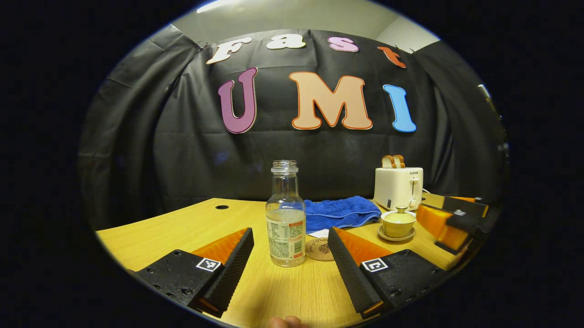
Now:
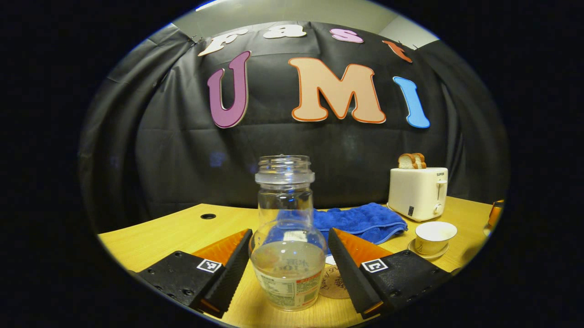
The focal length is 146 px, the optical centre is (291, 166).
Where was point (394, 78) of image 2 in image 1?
[384, 86]
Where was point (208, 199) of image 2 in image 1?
[220, 194]
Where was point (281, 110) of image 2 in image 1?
[283, 119]
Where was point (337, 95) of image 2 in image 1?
[329, 106]
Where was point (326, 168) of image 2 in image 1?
[320, 167]
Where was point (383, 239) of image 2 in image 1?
[360, 224]
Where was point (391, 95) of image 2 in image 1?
[380, 103]
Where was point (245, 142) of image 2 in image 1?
[254, 146]
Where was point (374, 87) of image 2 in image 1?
[363, 97]
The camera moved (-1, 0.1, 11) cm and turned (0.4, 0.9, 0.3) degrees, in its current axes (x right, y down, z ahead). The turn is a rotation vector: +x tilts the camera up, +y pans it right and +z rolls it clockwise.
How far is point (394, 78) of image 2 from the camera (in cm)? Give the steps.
In image 1: (384, 86)
Lens distortion: too large to triangulate
Depth by eye ≈ 40.9 cm
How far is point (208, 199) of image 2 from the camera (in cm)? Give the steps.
In image 1: (220, 194)
Lens distortion: too large to triangulate
Depth by eye ≈ 52.4 cm
